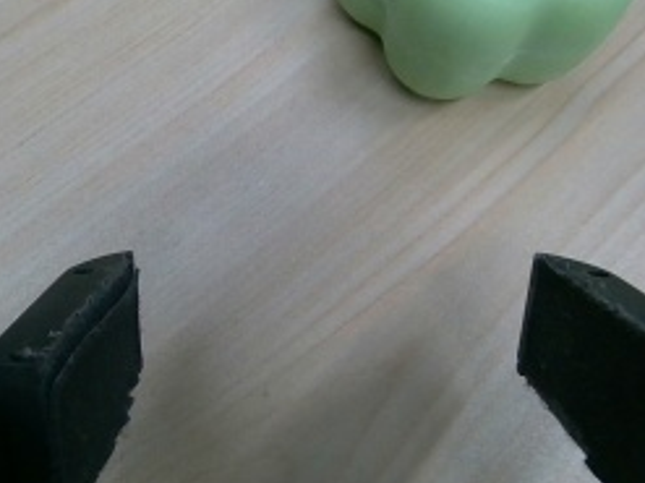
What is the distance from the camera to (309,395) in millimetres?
119

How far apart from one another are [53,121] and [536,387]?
11.9cm

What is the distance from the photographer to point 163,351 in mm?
119

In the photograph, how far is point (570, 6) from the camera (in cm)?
11.8

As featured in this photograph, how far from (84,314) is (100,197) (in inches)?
2.46

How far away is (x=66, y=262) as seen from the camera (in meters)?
0.122

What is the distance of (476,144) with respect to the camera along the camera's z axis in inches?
5.57

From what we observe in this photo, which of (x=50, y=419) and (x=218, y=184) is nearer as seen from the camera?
(x=50, y=419)

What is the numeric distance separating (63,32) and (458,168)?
4.10 inches

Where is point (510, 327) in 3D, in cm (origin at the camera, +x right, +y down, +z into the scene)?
(4.1, 1.9, 12.8)

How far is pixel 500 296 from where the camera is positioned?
0.130 m

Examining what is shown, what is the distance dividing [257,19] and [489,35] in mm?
61

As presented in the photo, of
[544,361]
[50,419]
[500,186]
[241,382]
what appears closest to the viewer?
[50,419]

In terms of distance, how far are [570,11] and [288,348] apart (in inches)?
3.55

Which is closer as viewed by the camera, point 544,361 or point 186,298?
point 544,361

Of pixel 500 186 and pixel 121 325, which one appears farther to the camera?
pixel 500 186

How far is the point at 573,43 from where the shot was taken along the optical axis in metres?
0.125

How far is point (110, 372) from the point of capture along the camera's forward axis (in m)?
0.077

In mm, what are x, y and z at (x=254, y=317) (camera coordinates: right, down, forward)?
(-15, 17, 123)

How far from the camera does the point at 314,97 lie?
0.141m

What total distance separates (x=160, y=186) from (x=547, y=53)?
91 mm

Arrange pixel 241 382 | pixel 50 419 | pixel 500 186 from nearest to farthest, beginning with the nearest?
pixel 50 419
pixel 241 382
pixel 500 186

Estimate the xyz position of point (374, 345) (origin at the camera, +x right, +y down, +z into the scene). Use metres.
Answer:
(0.011, 0.023, 0.124)
